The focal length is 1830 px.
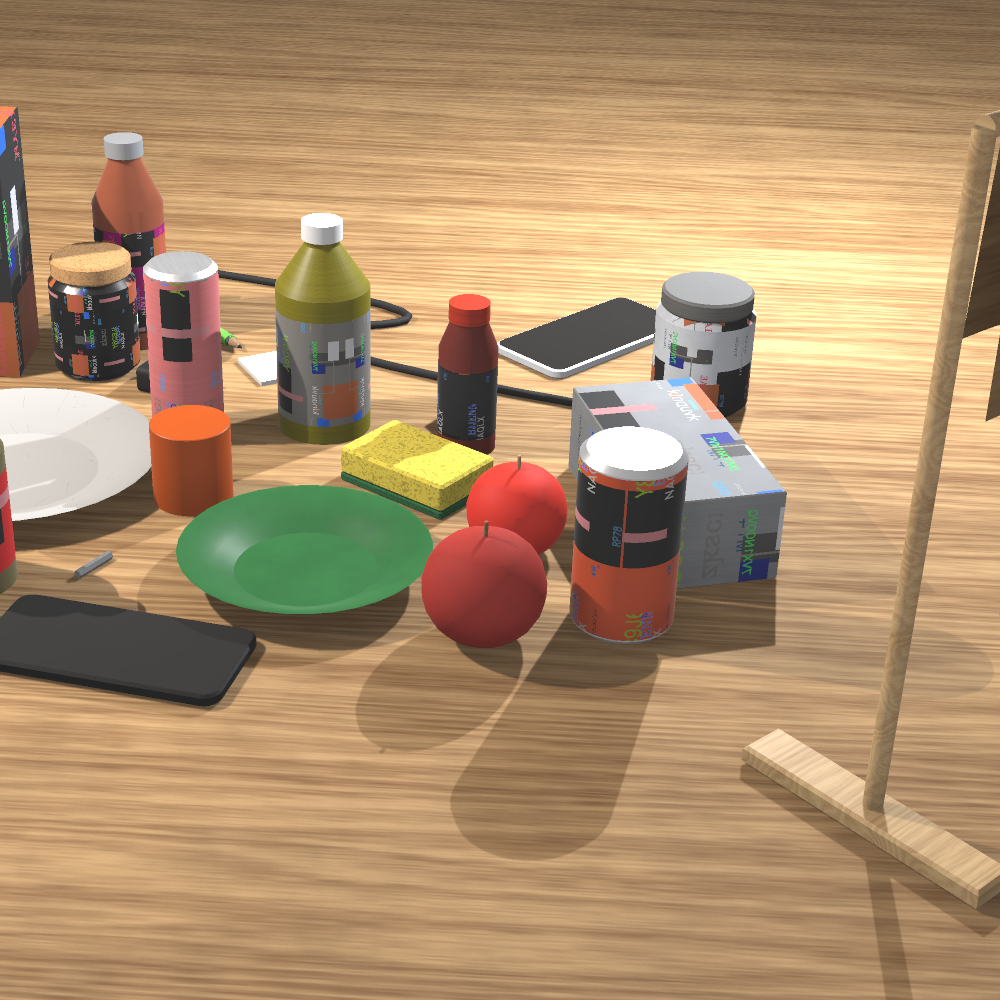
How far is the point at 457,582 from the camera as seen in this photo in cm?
109.0

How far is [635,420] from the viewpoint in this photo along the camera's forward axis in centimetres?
126.6

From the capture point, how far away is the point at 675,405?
128.9cm

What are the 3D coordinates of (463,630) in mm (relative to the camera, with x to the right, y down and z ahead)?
(-22, 78, 1098)

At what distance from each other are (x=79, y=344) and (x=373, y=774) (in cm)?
55.3

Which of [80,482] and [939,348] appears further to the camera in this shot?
[80,482]

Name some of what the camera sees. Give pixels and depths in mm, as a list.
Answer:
- jar (93,311): 1409 mm
- can (183,331): 1307 mm

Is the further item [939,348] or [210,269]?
[210,269]

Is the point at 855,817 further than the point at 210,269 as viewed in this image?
No

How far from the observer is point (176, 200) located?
5.943 ft

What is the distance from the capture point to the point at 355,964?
88.4 cm

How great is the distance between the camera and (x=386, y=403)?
142.6 cm

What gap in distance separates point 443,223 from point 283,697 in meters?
0.81

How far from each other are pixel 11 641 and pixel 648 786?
0.39 meters

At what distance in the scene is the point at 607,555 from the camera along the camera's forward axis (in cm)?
110.7

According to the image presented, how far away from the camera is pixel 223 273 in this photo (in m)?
1.63

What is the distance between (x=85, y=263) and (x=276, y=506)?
0.30 metres

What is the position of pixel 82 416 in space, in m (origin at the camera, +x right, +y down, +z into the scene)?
(-0.310, -0.062, 1.361)
